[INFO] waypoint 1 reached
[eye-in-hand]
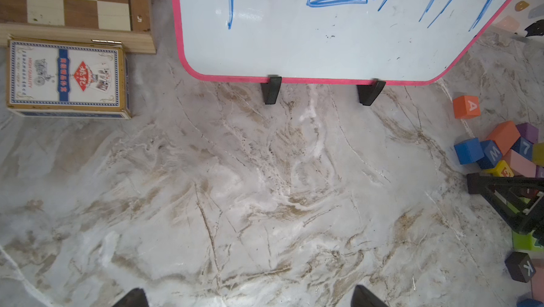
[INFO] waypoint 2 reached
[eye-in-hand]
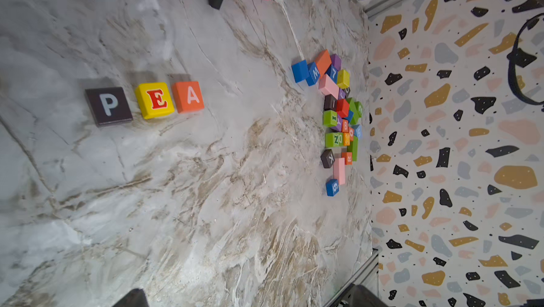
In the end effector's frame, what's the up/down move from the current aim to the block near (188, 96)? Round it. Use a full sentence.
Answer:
In the gripper's frame, the block near (188, 96) sits relative to its pointing line, up or down, at 6 centimetres up.
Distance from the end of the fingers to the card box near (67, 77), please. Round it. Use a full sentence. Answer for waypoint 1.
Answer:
The separation between the fingertips and the card box near (67, 77) measures 23 centimetres.
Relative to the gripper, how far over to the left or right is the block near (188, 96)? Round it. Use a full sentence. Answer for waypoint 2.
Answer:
Compared with the fingertips, the block near (188, 96) sits off to the side by 7 centimetres to the left.
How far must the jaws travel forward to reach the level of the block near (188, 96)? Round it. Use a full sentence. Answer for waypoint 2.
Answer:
The forward offset of the block near (188, 96) from the gripper's fingertips along the approach axis is 19 centimetres.
